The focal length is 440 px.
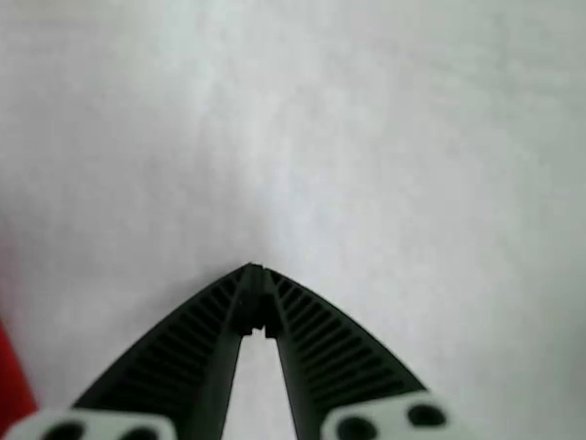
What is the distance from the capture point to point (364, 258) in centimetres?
13.0

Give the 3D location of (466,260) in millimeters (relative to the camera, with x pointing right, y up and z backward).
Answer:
(50, -12, -127)

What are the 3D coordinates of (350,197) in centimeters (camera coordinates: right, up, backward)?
(1.6, 0.7, -12.7)

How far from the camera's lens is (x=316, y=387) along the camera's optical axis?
85 mm

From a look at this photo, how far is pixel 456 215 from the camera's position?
12.5 cm

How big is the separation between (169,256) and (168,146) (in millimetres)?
33

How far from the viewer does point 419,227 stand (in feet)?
0.415

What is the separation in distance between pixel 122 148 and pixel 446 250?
99 millimetres

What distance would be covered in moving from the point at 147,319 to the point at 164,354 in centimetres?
5.1

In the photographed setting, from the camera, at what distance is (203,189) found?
0.130 metres

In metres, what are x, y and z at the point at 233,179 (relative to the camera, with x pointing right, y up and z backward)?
(-0.017, 0.012, -0.129)

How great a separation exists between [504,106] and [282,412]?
11.3 cm

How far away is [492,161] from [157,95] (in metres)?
0.096

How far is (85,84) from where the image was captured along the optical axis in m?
0.127

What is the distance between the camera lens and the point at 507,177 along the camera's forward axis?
0.402ft

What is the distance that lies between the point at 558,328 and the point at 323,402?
85 mm

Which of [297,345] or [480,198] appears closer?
[297,345]

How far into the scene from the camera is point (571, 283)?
0.414 ft

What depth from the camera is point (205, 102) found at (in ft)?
0.411

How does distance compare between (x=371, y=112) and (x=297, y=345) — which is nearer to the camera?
(x=297, y=345)
